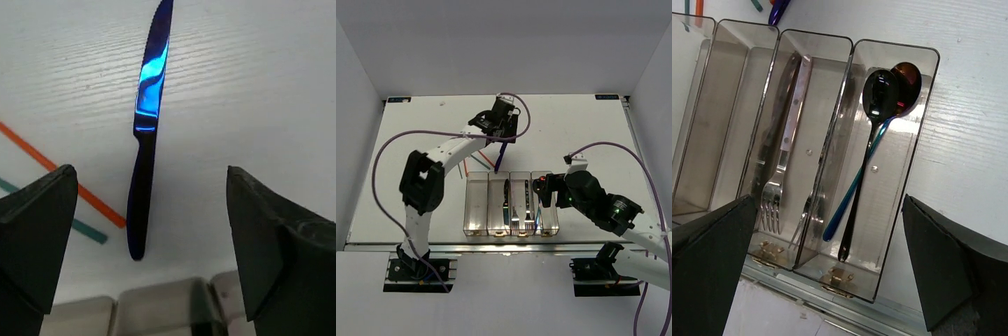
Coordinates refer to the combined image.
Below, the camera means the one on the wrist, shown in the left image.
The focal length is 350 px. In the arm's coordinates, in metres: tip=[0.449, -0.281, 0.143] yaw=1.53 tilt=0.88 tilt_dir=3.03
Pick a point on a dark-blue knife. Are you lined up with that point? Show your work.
Dark-blue knife: pixel (146, 122)
Going straight down, the gripper lands at: (145, 154)
Offset right in the picture ≈ 0.002 m
Offset up in the picture ≈ 0.025 m
Picture right, in the arm's axes = (cos(yaw), sin(yaw)) = (cos(1.53), sin(1.53)) = (0.041, 0.999)
Picture up, in the arm's axes = (-sin(yaw), cos(yaw)) = (-0.999, 0.041)
Move = offset right × picture right + offset up × picture up = 0.002 × (0.041, 0.999) + 0.025 × (-0.999, 0.041) = (-0.025, 0.003) m
New position = tip + move = (0.449, -0.281) + (-0.025, 0.003) = (0.424, -0.278) m
Length of the move = √((-0.025)² + 0.003²) = 0.025 m
Lined up (within 0.02 m)? 0.025 ≥ 0.02, so no
